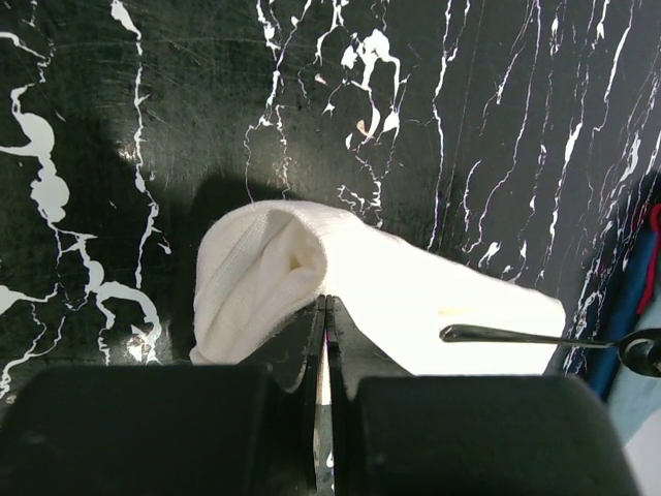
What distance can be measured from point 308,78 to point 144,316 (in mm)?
101

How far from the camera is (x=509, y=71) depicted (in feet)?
0.693

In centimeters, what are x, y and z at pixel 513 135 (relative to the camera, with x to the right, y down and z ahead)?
(10.5, -6.7, 23.1)

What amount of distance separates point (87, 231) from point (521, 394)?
12.2 cm

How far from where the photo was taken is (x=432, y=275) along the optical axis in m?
0.197

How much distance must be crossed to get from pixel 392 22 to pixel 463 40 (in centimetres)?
4.5

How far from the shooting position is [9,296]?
0.362 ft

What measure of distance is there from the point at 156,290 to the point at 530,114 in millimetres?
223

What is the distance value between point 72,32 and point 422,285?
0.526 ft

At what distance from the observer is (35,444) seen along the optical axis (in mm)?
30

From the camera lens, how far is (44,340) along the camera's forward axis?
0.119 meters

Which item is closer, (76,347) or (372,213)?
(76,347)

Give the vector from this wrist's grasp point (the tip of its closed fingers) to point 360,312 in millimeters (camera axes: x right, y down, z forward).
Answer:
(14, 5, 14)

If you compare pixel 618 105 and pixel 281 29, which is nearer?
pixel 281 29

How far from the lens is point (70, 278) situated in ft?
0.387

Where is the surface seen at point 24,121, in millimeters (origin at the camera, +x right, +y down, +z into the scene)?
(-78, -33, 101)

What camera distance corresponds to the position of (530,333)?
26.4 cm

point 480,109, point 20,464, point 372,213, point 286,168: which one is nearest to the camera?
point 20,464

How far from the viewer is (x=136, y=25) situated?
0.109m

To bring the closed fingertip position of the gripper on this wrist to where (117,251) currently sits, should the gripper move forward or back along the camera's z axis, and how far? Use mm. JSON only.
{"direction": "back", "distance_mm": 26}

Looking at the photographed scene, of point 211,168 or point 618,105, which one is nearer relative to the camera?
point 211,168

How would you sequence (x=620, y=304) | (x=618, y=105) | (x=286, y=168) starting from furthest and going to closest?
(x=620, y=304) > (x=618, y=105) > (x=286, y=168)

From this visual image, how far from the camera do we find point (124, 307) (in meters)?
0.130

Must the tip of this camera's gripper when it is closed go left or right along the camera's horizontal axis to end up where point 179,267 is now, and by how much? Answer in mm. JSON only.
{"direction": "left", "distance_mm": 50}

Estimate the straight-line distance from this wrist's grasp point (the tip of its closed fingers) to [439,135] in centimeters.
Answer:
10.2

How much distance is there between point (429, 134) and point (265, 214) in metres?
0.096

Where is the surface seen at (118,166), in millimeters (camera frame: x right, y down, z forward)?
(-62, -25, 117)
